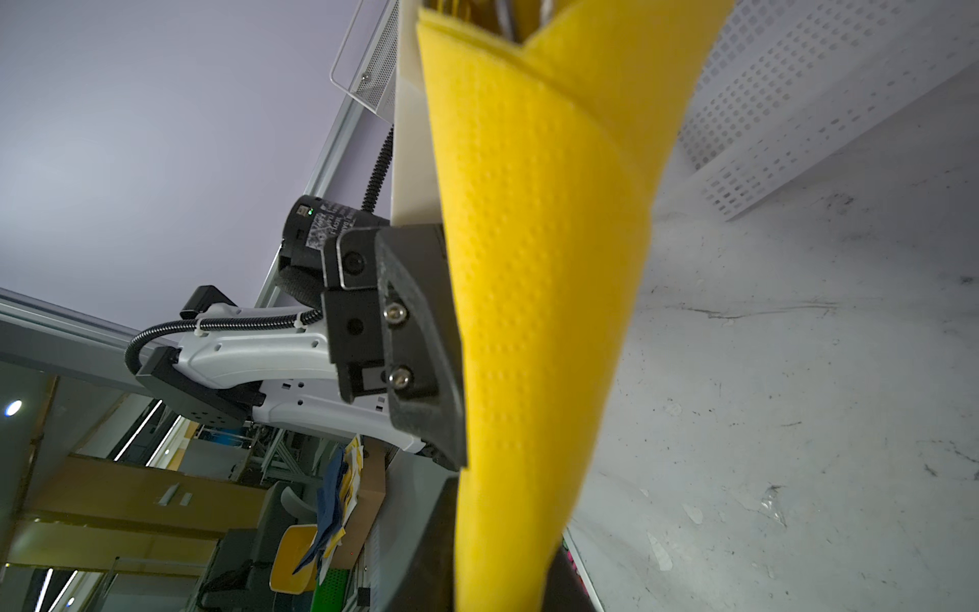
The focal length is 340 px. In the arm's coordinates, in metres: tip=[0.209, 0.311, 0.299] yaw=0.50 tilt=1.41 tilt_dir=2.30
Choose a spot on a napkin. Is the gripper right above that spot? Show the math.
Napkin: at (541, 265)
Going straight down, the gripper lands at: (846, 598)
Gap right in the image ~ 0.061 m (as if seen from straight overhead; perspective puts the point's pixel left of the landing spot)
Gap up in the image ~ 0.004 m
Image right, in the arm's axes = (cos(yaw), sin(yaw)) = (cos(0.50), sin(0.50)) = (0.878, 0.479)
Image up, in the arm's axes = (-sin(yaw), cos(yaw)) = (-0.479, 0.878)
Move = gap right * image right + gap up * image up = 0.061 * (0.878, 0.479) + 0.004 * (-0.479, 0.878) = (0.052, 0.033) m
New position = tip + move = (0.209, 0.311) + (0.052, 0.033) = (0.261, 0.344) m
Length of the move = sqrt(0.052**2 + 0.033**2) = 0.062 m
Lined up (within 0.02 m)? 0.062 >= 0.02, so no
